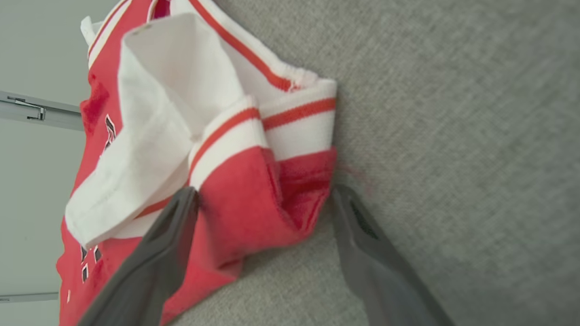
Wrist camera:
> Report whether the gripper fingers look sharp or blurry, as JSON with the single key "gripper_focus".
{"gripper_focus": "blurry"}
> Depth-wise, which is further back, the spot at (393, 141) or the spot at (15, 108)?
spot at (15, 108)
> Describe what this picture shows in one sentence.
Red and white fabric with striped edging lies bunched up on a grey surface, with two dark gripper fingers on either side of part of it.
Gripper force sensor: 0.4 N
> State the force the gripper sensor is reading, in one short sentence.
The gripper force sensor reads 0.4 N.
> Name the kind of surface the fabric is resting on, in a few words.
A plain grey surface
